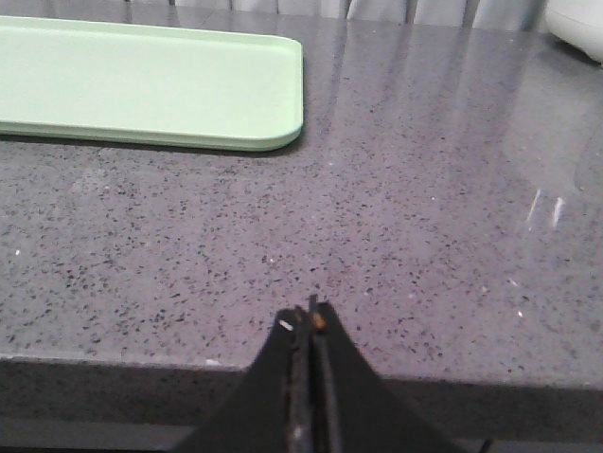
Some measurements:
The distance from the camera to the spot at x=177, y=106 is 35.8 cm.
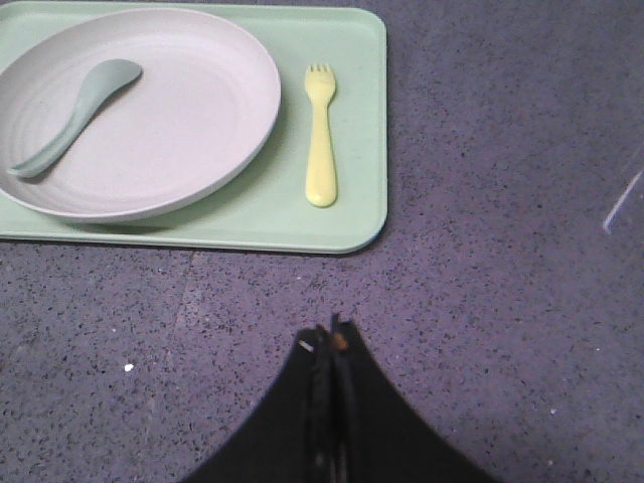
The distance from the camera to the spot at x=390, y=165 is 37.6 cm.
